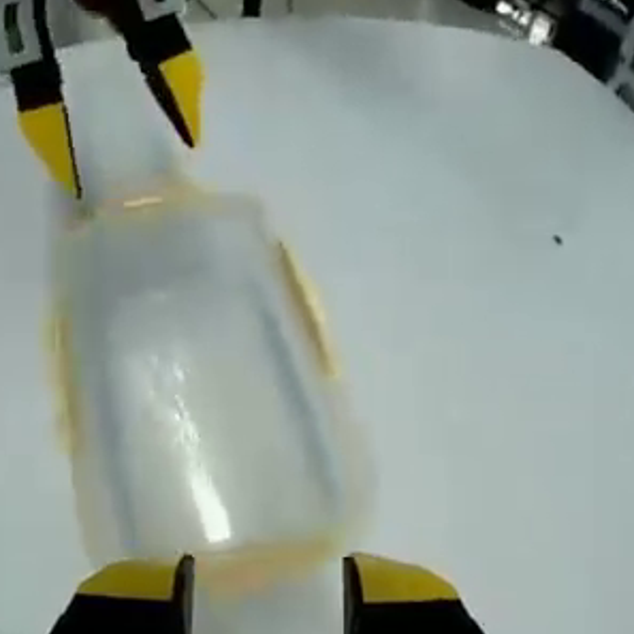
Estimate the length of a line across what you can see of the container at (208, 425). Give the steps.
Physical size ≈ 15.7 cm
Opposite edges: (65, 425), (333, 356)
Apparent size = √((333 - 65)² + (425 - 356)²) = 277 px
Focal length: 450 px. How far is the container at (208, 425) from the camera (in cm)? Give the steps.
Depth = focal length × physical size / apparent size = 450 × 15.7 / 277 = 25.5 cm
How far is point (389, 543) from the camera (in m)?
0.212
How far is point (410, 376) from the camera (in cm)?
25.7
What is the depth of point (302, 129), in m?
0.369
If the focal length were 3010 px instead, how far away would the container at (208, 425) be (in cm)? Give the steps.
Depth = focal length × physical size / apparent size = 3010 × 15.7 / 277 = 170.6 cm
